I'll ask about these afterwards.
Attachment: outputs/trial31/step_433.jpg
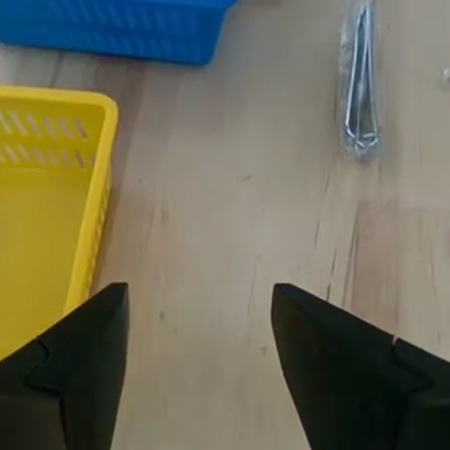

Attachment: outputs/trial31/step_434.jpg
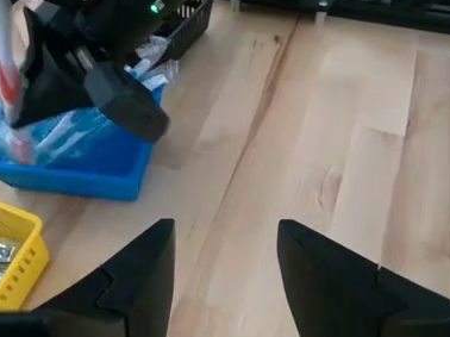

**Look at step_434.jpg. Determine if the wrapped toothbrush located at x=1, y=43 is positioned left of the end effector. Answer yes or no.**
Yes.

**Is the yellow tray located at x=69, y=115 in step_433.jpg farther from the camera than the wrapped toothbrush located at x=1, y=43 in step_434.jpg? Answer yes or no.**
No.

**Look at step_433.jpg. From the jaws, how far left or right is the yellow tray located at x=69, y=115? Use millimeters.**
Left by 48 millimeters.

